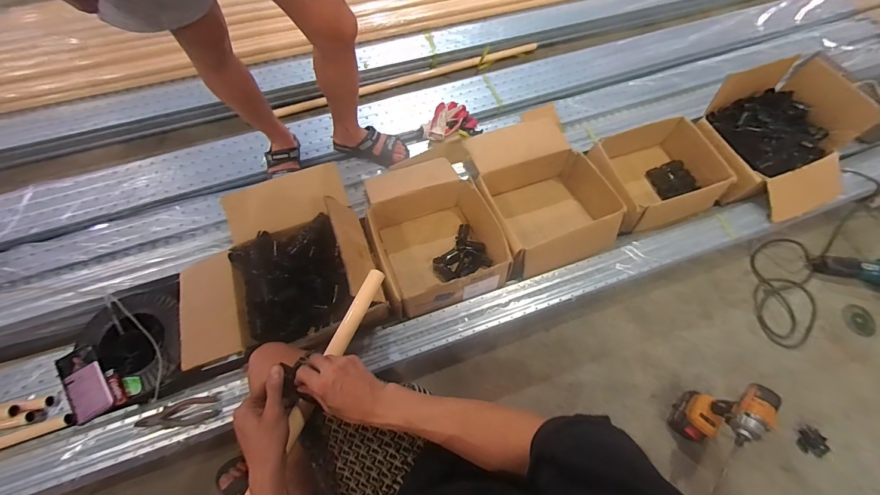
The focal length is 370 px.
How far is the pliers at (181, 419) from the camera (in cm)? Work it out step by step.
Edge pixels: (134, 426), (221, 402)
Actual span parallel to the image plane: about 19.9 cm
Span in the image = sqrt((221 - 134)^2 + (426 - 402)^2) = 90 px
Distance = focal length * actual span / span in the image = 370 * 19.9 / 90 = 81.8 cm
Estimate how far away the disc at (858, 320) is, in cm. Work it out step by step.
Edge pixels: (844, 306), (873, 335)
Actual span parallel to the image plane: about 13.1 cm
Span in the image = sqrt((873 - 844)^2 + (335 - 306)^2) = 41 px
Distance = focal length * actual span / span in the image = 370 * 13.1 / 41 = 118.2 cm
